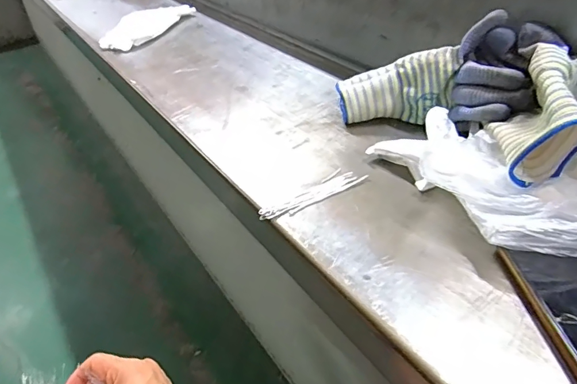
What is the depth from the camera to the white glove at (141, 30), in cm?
77.9
